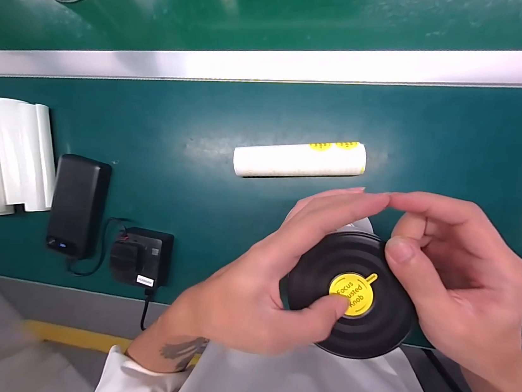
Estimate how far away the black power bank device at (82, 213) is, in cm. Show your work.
Edge pixels: (86, 157), (67, 256)
Physical size ≈ 15.8 cm
Size in the image = sqrt((86 - 67)^2 + (256 - 157)^2) = 101 px
Focal length ≈ 240 px
Depth = focal length * physical size / size in the image = 240 * 15.8 / 101 = 37.5 cm
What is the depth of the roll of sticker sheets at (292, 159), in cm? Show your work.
Edge pixels: (233, 161), (366, 158)
Physical size ≈ 17.7 cm
Size in the image = sqrt((366 - 233)^2 + (161 - 158)^2) = 133 px
Depth = focal length * physical size / size in the image = 240 * 17.7 / 133 = 31.9 cm
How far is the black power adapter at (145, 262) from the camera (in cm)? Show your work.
Edge pixels: (110, 251), (170, 263)
Physical size ≈ 9.0 cm
Size in the image = sqrt((170 - 110)^2 + (263 - 251)^2) = 61 px
Depth = focal length * physical size / size in the image = 240 * 9.0 / 61 = 35.4 cm
